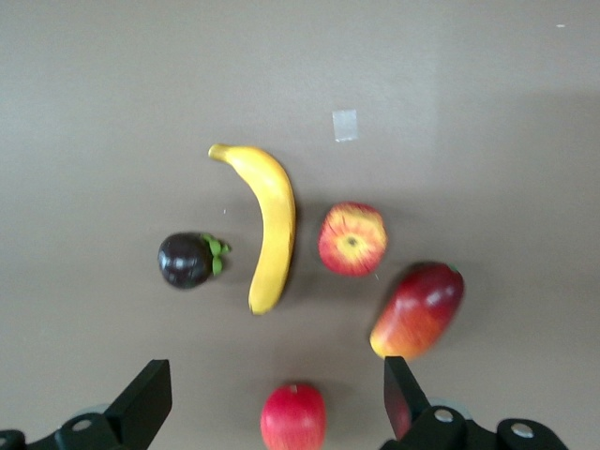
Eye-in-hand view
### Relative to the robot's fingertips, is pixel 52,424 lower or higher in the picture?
In the picture, pixel 52,424 appears lower than the robot's fingertips.

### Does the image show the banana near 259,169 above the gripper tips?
Yes.

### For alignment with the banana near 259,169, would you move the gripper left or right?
That's left.

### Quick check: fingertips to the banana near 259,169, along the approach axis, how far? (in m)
0.212 m more.

